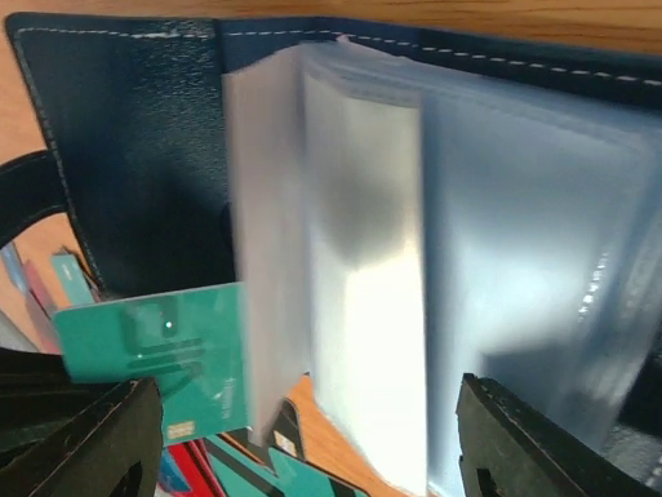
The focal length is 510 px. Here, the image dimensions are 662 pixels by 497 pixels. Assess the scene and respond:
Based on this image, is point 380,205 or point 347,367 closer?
point 380,205

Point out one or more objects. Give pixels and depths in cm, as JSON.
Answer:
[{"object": "teal credit card", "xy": [161, 351], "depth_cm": 12.7}, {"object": "card holder", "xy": [142, 137], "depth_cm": 11.3}]

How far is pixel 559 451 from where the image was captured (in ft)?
0.218

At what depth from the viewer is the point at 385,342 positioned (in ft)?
0.334

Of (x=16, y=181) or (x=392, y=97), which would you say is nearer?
(x=392, y=97)

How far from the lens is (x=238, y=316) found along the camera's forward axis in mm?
124

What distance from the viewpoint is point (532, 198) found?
76 millimetres

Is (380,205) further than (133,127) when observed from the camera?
No

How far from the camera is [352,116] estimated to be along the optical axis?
8.1 cm

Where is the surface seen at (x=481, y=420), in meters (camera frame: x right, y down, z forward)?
(0.025, 0.028, 0.087)

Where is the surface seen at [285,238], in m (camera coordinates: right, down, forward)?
(-0.010, -0.002, 0.107)

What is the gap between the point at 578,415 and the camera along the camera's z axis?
0.291 feet

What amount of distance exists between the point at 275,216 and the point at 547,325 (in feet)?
0.175

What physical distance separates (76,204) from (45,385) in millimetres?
48

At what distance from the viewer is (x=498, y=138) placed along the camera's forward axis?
7.5 cm

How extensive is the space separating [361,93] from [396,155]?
11 millimetres

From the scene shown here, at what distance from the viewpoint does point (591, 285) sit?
77 millimetres
